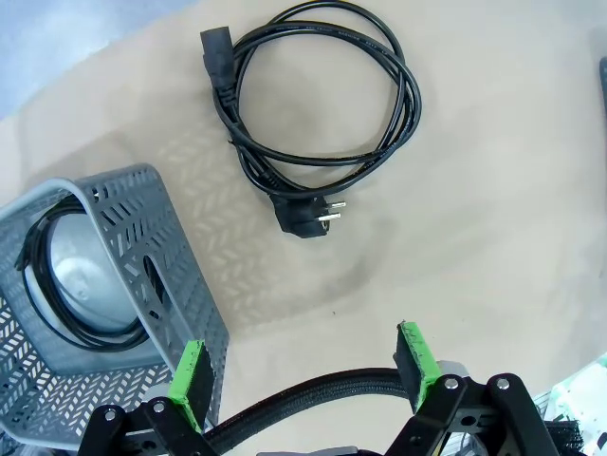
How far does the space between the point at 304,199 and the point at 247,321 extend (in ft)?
0.47

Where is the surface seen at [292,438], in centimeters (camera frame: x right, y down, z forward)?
(-2.3, 25.6, 40.5)

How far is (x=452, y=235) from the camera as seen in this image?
30.6cm

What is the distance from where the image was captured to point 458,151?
276mm

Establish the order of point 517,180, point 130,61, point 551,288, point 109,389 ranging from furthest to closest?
point 551,288, point 109,389, point 517,180, point 130,61

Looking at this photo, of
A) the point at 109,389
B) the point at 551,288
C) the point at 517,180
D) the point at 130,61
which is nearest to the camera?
the point at 130,61

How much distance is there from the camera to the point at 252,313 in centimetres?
32.6

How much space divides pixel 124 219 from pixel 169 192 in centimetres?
9.0

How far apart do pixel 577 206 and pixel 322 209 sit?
294mm

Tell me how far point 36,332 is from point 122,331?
149mm

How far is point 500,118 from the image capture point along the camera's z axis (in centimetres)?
26.5

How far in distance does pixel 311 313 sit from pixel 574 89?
1.194ft

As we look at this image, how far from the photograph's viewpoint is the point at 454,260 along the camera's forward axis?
31.7 cm

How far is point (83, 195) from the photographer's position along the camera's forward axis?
153 mm

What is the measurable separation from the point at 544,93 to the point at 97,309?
51.1 centimetres

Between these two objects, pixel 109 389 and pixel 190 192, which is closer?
pixel 190 192

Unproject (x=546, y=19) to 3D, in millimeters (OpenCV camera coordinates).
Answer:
(234, -222, 224)

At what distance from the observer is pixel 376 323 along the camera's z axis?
0.34 m

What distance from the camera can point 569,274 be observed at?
1.102ft

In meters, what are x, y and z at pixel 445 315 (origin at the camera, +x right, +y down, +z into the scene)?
(0.145, 0.076, 0.342)

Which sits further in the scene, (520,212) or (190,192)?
(520,212)

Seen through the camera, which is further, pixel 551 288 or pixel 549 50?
pixel 551 288

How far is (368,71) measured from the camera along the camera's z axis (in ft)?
0.81
